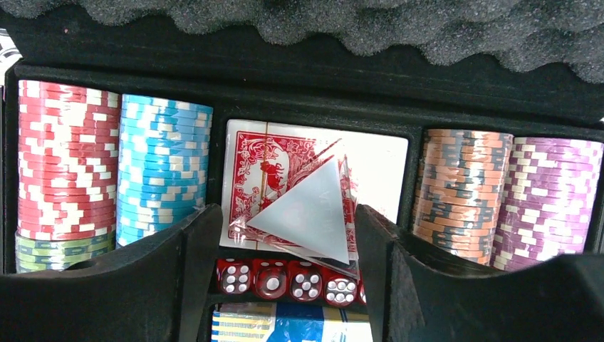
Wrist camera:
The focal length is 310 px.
Query: the depth at pixel column 276, row 274?
A: 3.1 inches B: 6.2 inches C: 12.4 inches
Result: B: 6.2 inches
Query: Pixel column 439, row 60 — depth?
A: 3.4 inches B: 11.9 inches C: 5.1 inches D: 7.8 inches
Result: C: 5.1 inches
Query: If I drew a straight line from pixel column 290, row 230 to pixel column 63, row 138, how long would it be?
A: 4.2 inches B: 2.8 inches
Result: A: 4.2 inches
Query: Which is farther away in this picture, pixel column 225, row 72 or pixel column 374, row 300?
A: pixel column 225, row 72 B: pixel column 374, row 300
Result: A: pixel column 225, row 72
Query: is pixel column 290, row 230 further away than 9 inches from cam
A: Yes B: No
Result: B: No
